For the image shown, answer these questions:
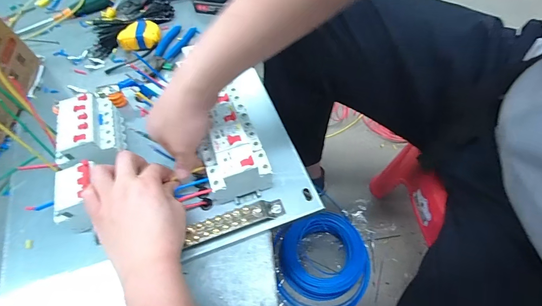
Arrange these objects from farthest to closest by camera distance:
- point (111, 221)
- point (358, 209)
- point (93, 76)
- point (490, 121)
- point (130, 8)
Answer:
point (358, 209), point (130, 8), point (93, 76), point (490, 121), point (111, 221)

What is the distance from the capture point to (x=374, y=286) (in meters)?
0.763

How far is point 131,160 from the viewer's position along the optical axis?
1.179 feet

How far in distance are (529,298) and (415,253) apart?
52.3 centimetres

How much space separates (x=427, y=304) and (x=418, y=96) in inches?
12.26

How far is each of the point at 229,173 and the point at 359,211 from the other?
2.015 ft

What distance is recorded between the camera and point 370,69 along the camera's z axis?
1.609ft

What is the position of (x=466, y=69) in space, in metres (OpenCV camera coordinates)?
(0.289, -0.124, 0.450)

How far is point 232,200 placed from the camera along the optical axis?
1.353 feet

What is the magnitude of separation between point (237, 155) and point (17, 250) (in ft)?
1.044

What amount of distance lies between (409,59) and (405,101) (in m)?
0.080

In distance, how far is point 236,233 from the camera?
38.9 cm

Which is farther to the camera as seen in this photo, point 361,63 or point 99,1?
point 99,1

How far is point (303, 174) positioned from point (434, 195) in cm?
30.3

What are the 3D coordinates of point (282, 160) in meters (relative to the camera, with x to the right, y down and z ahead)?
(0.016, 0.011, 0.441)

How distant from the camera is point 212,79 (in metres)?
0.300

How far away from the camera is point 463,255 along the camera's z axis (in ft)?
1.176

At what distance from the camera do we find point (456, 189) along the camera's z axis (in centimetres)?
44.6

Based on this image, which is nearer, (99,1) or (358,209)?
(99,1)

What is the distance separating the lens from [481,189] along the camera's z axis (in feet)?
1.343

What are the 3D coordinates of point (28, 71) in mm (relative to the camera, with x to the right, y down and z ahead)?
(-465, -155, 577)

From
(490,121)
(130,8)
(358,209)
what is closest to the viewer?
(490,121)

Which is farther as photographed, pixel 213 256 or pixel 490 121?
pixel 490 121
